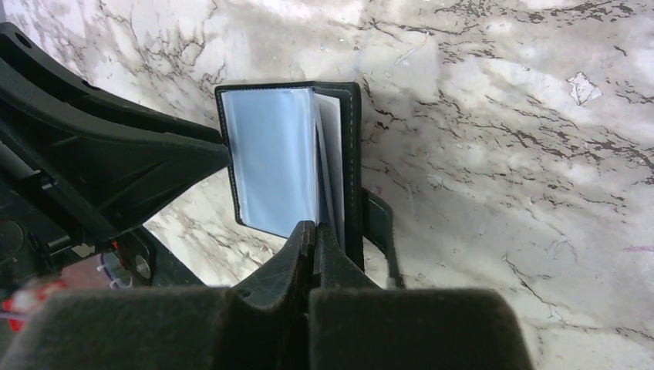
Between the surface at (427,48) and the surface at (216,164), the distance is 142 mm.
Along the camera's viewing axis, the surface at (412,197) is 176 mm out.
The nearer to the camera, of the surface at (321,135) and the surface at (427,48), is the surface at (427,48).
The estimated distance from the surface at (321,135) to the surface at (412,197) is 58 mm.
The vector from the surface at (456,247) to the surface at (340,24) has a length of 129 mm.
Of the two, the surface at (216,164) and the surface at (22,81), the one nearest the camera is the surface at (22,81).
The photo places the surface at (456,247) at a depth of 170 mm.
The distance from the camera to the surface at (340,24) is 170 mm.
